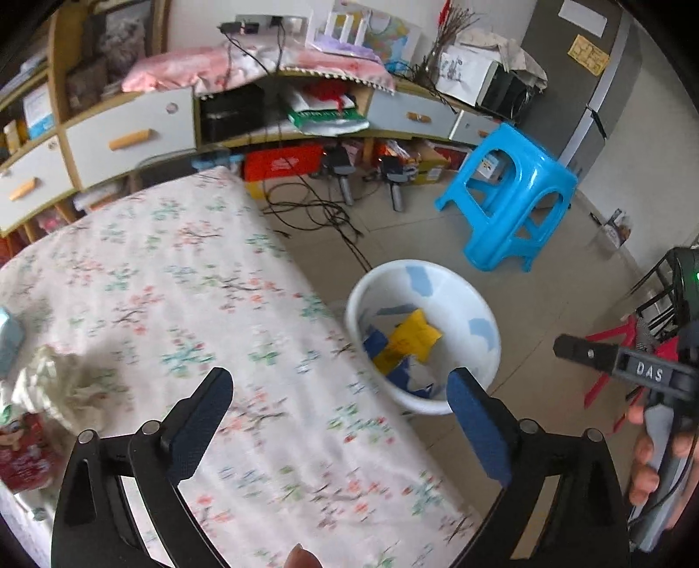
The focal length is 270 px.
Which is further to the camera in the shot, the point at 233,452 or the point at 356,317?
the point at 356,317

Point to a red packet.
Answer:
(22, 455)

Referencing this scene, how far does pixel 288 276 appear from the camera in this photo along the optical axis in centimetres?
28.4

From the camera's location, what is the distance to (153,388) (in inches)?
7.26

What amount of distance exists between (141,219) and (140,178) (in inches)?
22.26

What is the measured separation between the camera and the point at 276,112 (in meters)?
0.742

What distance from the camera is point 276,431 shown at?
0.635 ft

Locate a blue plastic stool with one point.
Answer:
[511, 197]

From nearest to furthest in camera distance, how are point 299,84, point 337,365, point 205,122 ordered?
point 337,365
point 205,122
point 299,84

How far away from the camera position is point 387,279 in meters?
0.346

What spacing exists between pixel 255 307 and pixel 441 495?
0.253 m

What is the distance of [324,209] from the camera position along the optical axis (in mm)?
887

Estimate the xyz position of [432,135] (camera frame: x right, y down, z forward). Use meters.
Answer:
(0.418, -0.729, 1.027)

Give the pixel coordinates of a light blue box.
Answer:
(9, 337)

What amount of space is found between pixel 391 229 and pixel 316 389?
77.6 cm

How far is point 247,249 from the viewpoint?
0.291 metres

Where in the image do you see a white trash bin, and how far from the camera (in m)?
(455, 289), 0.350 m

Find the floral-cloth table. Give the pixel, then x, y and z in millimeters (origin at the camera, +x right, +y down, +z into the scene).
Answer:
(184, 280), at (-168, -14, 251)

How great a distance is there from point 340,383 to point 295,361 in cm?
4.4

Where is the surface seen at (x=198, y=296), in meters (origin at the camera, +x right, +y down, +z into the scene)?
(-0.146, 0.002, 0.245)

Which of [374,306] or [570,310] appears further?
[570,310]

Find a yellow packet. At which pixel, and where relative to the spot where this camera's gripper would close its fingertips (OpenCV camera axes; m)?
(413,337), offset (0.097, 0.024, 0.219)

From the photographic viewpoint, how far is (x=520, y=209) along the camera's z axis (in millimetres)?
708
